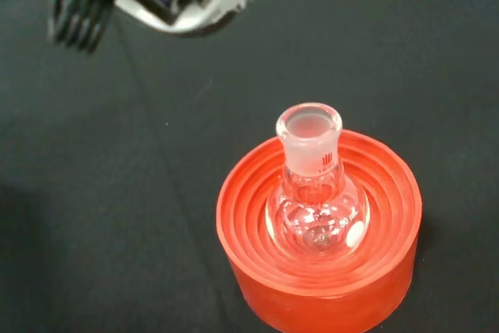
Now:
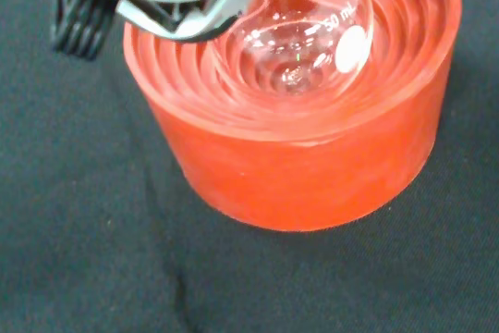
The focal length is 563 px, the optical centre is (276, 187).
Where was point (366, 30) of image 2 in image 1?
[364, 221]
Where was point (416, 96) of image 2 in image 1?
[394, 269]
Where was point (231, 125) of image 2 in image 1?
[284, 282]
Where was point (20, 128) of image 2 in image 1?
[130, 258]
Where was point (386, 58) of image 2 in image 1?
[378, 236]
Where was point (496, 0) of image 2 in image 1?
[456, 175]
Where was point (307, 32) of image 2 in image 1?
[329, 222]
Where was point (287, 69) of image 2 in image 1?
[316, 241]
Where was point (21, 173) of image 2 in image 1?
[133, 292]
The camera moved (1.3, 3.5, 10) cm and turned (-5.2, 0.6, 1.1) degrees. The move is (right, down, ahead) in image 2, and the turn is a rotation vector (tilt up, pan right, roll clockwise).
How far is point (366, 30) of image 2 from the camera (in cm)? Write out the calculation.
Same point in image 1: (364, 221)
Lens distortion: small
With the camera's turn undone = (364, 221) rotated by (5.2, -0.6, -1.1) degrees = (358, 168)
Shift in y = 168 - 30 = 138 px
Pixels from centre = 168 - 187 = -19 px
Depth = (focal length * move down - pixels from centre * move ahead) / shift = (563 * 3.5 - (-19) * 10) / 138 = (1970.5 - (-190)) / 138 = 2160.5 / 138 = 15.7 cm
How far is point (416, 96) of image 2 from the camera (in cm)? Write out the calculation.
Same point in image 1: (394, 269)
Lens distortion: small
With the camera's turn undone = (394, 269) rotated by (5.2, -0.6, -1.1) degrees = (388, 215)
Shift in y = 215 - 96 = 119 px
Pixels from centre = 215 - 187 = 28 px
Depth = (focal length * move down - pixels from centre * move ahead) / shift = (563 * 3.5 - 28 * 10) / 119 = (1970.5 - 280) / 119 = 1690.5 / 119 = 14.2 cm
